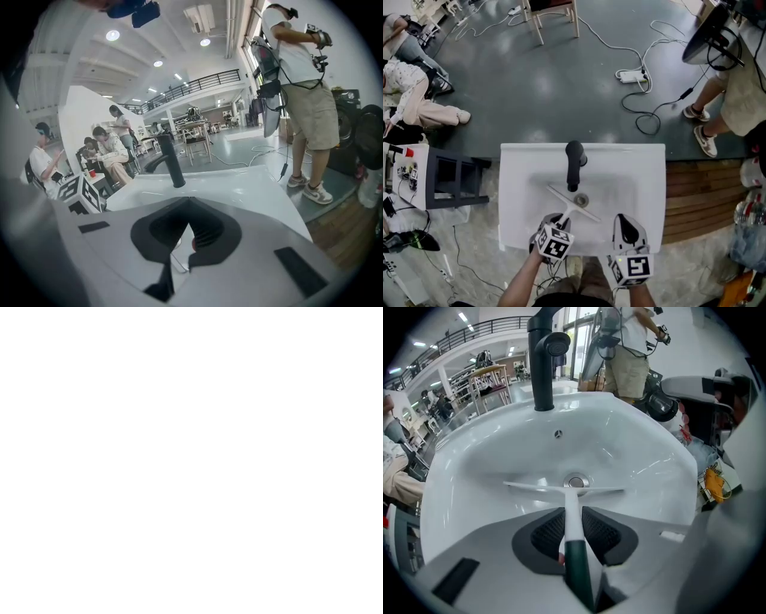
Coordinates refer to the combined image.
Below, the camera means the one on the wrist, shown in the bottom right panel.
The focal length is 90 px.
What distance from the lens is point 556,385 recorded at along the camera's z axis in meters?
2.282

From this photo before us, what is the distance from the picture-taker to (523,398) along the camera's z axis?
1.504 meters

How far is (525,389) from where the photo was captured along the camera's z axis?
196.2 centimetres

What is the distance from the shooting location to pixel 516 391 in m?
1.914

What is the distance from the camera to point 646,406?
101.7 centimetres
